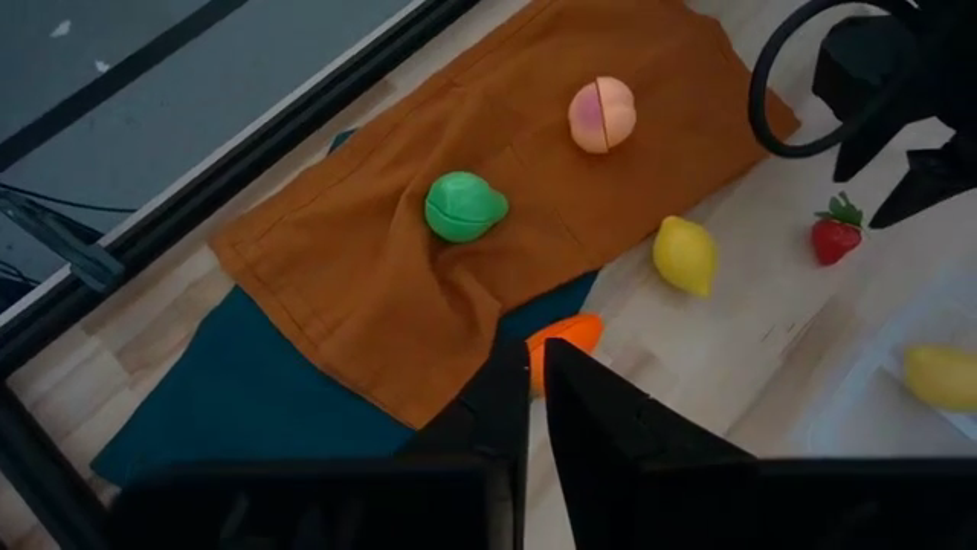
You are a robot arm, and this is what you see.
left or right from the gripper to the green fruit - Left.
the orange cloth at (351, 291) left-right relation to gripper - Left.
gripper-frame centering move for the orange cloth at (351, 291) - 11.2 cm left / 7.4 cm down.
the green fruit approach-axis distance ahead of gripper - 24.2 cm.
